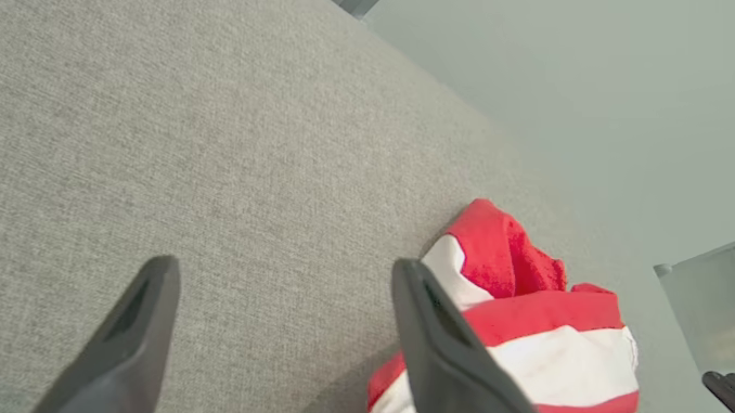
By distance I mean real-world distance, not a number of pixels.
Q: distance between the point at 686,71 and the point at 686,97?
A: Around 5.6 centimetres.
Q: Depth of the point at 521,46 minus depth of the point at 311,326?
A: Around 61.7 centimetres.
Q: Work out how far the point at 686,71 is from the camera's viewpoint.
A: Around 90.9 centimetres.
